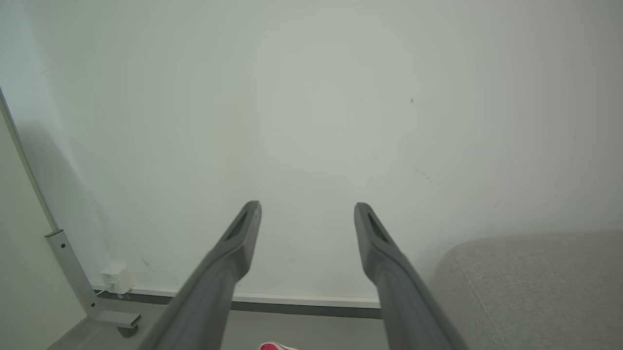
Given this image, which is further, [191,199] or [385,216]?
[191,199]

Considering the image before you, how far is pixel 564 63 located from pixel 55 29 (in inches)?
47.82

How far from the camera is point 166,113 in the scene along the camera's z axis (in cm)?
61.5

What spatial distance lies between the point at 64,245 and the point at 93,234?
0.549 feet

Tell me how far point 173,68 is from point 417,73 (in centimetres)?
56.5

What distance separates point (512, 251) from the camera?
0.37 m

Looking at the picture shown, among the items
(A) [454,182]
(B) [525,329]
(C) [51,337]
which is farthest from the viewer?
(C) [51,337]

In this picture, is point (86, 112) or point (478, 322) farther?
point (86, 112)

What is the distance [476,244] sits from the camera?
41.9 cm

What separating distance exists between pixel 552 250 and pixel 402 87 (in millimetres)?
381

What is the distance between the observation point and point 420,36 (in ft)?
1.46

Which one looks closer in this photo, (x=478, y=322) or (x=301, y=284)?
(x=478, y=322)

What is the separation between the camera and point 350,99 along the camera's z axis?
1.677ft

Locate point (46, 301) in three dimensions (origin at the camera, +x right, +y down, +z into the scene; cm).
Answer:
(-75.2, 30.5, 63.1)

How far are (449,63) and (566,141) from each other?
11.18 inches

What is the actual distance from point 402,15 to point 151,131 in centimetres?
66.9

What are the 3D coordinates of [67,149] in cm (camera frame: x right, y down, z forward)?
(-77.9, -14.7, 72.9)

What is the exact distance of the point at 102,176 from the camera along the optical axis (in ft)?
2.40

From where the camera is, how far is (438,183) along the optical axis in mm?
530

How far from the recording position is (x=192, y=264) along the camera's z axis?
2.550 feet

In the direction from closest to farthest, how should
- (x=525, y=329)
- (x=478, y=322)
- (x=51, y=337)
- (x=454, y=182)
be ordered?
(x=525, y=329) → (x=478, y=322) → (x=454, y=182) → (x=51, y=337)

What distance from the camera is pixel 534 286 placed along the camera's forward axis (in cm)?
29.4

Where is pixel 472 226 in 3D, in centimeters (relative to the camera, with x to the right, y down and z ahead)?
(38.2, 7.4, 54.6)
